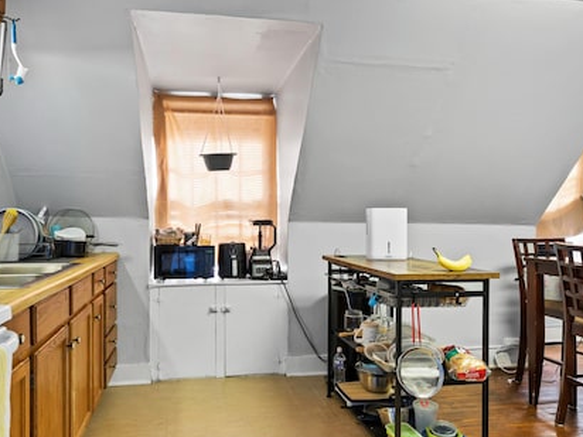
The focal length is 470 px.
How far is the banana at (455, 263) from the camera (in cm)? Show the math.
Edges: (433, 253), (472, 261)
Physical span ≈ 18.1 cm
Span in pixels = √((472 − 433)² + (261 − 253)²) = 40 px
Distance from the camera = focal length × physical span / span in pixels = 470 × 18.1 / 40 = 212.7 cm
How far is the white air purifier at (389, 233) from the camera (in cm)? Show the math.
Edges: (386, 207), (386, 260)
Physical span ≈ 29.9 cm
Span in pixels = 260 − 207 = 53 px
Distance from the camera = focal length × physical span / span in pixels = 470 × 29.9 / 53 = 265.2 cm
